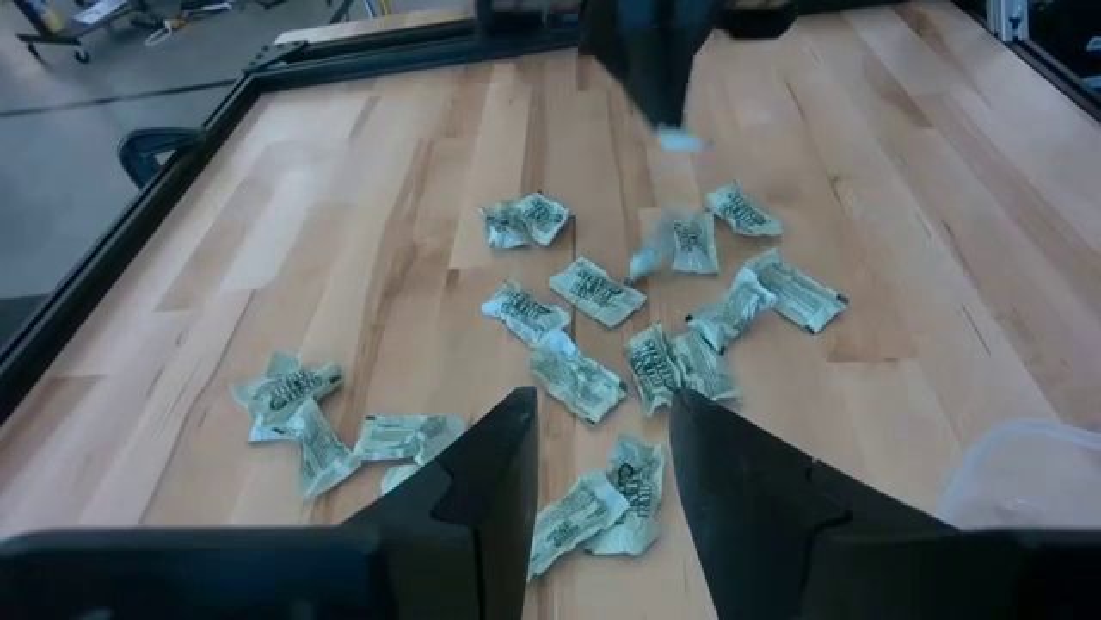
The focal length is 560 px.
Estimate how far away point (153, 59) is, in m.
3.101
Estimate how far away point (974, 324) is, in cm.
28.8
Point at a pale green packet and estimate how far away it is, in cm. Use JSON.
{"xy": [272, 395], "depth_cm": 30.3}
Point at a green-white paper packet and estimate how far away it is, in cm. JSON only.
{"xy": [587, 510], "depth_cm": 24.6}
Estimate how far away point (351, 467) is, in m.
0.282
